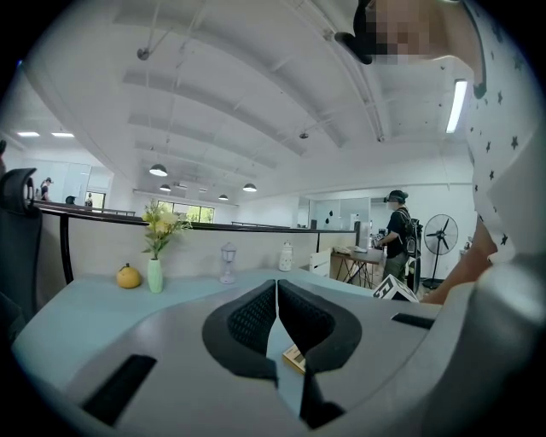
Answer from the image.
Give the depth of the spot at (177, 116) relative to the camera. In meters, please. 2.39
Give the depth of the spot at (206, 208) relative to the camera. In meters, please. 4.91
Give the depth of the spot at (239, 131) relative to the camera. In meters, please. 3.34
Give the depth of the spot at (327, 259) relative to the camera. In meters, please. 1.14
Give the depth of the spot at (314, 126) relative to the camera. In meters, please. 2.61
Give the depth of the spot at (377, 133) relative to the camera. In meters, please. 2.30
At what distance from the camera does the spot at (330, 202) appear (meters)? 5.25
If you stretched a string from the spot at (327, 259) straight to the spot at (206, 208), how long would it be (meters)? 5.05
